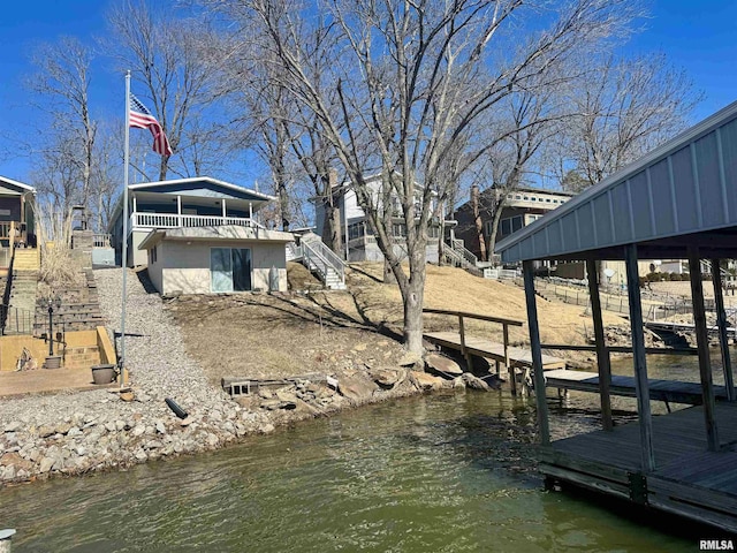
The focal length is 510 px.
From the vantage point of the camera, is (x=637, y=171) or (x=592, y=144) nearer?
(x=637, y=171)

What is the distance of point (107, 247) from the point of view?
32625 millimetres

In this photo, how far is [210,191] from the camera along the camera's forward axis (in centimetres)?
2891

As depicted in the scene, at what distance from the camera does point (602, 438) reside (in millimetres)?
7152

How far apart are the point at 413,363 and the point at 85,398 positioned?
27.6 feet

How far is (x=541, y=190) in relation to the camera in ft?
138

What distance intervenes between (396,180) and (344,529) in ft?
42.1

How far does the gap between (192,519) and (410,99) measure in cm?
1229

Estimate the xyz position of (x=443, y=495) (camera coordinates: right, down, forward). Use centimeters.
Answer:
(100, 292, 673)

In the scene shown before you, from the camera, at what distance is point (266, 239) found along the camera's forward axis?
21391 mm

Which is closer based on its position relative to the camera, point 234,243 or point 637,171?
point 637,171

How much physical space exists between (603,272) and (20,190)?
120ft

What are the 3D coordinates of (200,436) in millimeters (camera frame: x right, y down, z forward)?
(-3159, 3007, 9547)

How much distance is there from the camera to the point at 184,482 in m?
7.71

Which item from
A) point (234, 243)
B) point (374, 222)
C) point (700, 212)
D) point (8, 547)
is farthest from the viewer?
point (234, 243)

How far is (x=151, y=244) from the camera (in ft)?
74.3

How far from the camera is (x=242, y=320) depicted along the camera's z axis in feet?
56.5

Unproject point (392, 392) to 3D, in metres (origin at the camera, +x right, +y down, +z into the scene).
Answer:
(0.62, 3.04, 13.32)

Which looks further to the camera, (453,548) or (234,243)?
(234,243)

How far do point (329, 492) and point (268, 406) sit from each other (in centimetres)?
443

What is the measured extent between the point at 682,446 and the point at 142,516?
7.01 metres

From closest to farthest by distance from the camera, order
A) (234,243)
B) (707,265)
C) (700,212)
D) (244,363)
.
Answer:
(700,212) < (244,363) < (234,243) < (707,265)

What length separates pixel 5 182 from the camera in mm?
27203
